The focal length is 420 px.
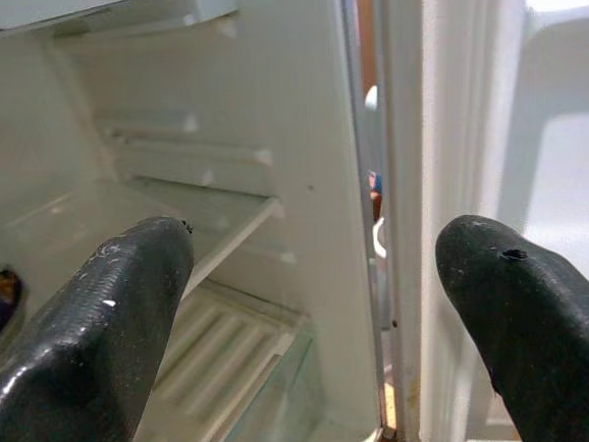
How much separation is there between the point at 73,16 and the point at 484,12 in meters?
0.231

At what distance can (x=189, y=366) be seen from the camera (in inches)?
18.21

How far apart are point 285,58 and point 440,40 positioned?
129 millimetres

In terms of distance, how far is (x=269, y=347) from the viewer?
472 mm

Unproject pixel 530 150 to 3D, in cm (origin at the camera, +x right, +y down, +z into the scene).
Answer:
(16.7, -5.0, 28.9)

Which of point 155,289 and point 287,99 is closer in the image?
point 155,289

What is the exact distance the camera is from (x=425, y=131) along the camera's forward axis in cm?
26.8

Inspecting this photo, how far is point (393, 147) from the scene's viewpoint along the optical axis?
30.7 cm

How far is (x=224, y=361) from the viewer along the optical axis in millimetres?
464

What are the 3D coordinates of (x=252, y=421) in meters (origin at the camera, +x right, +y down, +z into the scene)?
(-0.046, 0.220, 0.454)

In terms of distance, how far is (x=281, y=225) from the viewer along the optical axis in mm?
430

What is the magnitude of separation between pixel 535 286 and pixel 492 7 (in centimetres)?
16.3

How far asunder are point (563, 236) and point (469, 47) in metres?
0.197

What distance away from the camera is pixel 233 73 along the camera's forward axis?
1.137 feet

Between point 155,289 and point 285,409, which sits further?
point 285,409

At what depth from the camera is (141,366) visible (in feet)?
0.245

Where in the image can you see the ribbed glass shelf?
(221, 351)

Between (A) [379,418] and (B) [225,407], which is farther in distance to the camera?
(A) [379,418]
